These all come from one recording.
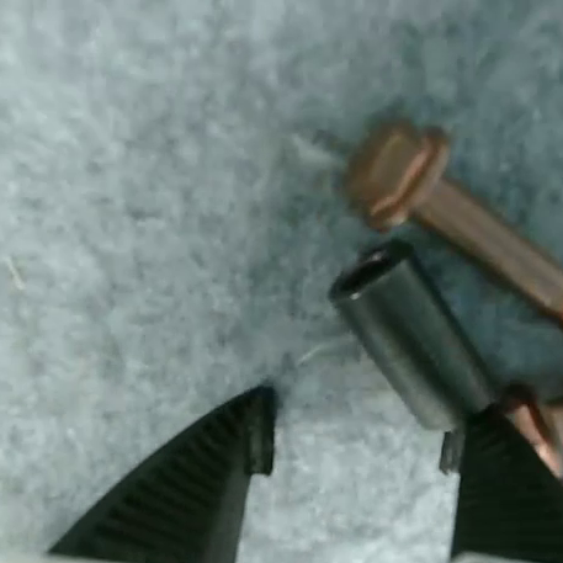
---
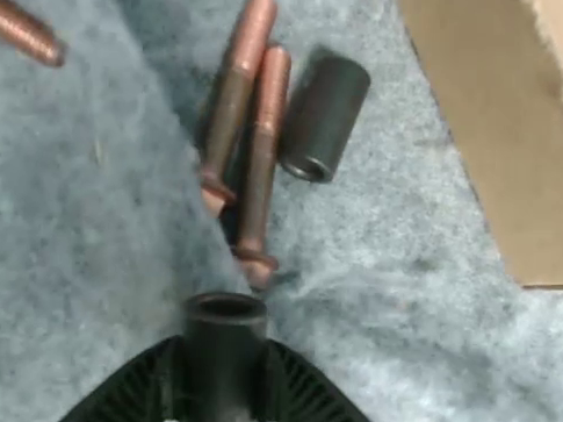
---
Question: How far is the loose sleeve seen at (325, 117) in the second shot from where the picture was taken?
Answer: about 6.1 inches

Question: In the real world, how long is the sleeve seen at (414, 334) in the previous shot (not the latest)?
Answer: about 1.6 inches

